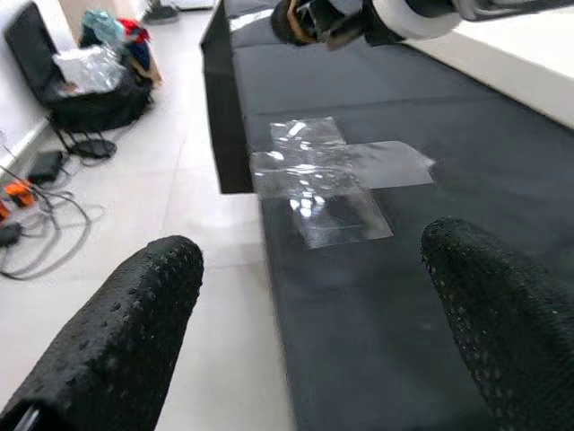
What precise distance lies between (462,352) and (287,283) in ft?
0.395

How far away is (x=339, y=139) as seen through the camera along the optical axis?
1.026 ft

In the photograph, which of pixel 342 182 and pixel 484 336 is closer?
pixel 484 336

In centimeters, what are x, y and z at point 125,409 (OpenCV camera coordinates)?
(-2.8, 3.3, 6.1)

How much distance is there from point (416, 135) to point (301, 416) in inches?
9.86

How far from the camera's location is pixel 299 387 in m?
0.154

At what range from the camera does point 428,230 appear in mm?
97

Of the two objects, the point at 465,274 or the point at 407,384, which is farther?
the point at 407,384

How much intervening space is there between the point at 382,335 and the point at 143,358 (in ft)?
0.420

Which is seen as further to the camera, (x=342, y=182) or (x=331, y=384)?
(x=342, y=182)

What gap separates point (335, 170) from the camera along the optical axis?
278mm

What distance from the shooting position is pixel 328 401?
0.486 feet

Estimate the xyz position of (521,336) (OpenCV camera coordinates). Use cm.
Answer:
(4.0, 2.1, 6.3)

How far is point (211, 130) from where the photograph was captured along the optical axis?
3.072 feet

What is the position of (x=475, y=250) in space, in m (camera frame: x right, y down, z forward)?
(0.040, 0.008, 0.078)

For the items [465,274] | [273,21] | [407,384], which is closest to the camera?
[465,274]

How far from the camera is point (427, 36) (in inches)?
7.37

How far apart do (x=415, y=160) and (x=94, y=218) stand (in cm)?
129.2

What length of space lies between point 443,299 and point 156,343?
0.224 feet

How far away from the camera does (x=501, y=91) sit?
0.378 meters

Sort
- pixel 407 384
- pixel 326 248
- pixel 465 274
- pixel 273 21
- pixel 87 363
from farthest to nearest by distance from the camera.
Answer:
pixel 273 21 → pixel 326 248 → pixel 407 384 → pixel 465 274 → pixel 87 363

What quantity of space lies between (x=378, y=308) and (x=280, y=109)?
244 millimetres

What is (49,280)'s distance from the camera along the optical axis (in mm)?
1091
